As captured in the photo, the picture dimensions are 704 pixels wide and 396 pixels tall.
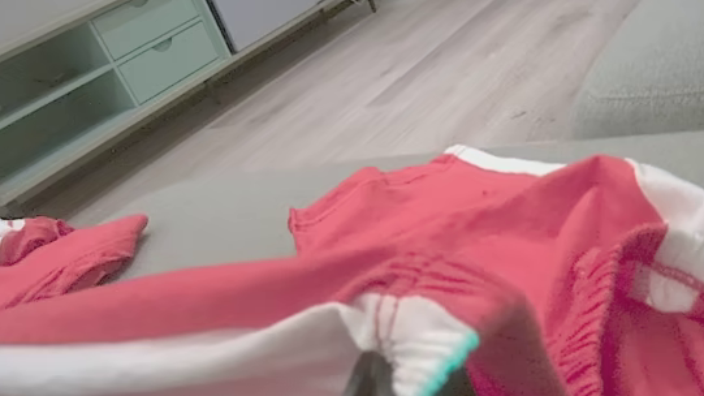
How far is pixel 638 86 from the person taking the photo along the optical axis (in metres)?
0.55

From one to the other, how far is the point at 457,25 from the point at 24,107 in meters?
1.44

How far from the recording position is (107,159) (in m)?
2.58

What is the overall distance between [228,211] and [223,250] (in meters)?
0.08

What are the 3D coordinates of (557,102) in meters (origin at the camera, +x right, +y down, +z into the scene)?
(0.464, -0.213, 1.471)

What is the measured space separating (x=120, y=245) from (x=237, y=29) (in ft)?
7.16

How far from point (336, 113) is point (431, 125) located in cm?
45.8

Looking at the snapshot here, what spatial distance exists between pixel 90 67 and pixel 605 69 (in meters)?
1.98

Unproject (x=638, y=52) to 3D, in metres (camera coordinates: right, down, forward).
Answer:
(0.254, -0.128, 0.578)

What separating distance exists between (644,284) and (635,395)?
0.147 feet

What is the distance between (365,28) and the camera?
2.97 meters

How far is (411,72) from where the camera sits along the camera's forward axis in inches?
83.41

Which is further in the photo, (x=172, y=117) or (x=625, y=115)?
(x=172, y=117)

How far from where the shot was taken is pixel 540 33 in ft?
6.46

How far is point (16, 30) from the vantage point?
7.651 ft

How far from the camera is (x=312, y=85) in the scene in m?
2.43

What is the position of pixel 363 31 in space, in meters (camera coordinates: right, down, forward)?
(0.057, -0.704, 2.941)

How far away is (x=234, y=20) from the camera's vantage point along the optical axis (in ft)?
8.36

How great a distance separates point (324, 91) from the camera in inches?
89.76
